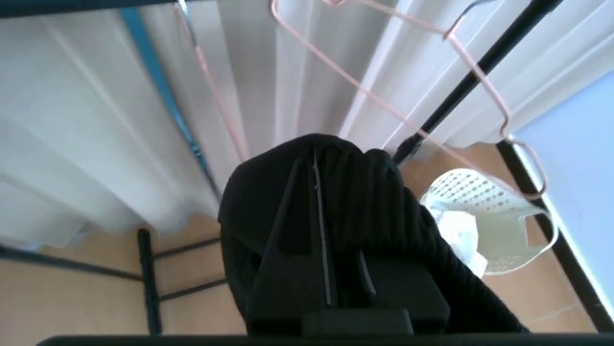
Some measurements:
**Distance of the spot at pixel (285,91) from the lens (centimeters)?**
71.4

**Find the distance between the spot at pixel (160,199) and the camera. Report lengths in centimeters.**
106.2

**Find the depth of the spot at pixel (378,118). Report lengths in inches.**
40.2

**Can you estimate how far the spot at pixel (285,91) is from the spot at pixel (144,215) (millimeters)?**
681

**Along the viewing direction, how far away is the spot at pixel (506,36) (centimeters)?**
35.1

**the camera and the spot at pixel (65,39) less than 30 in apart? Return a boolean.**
true

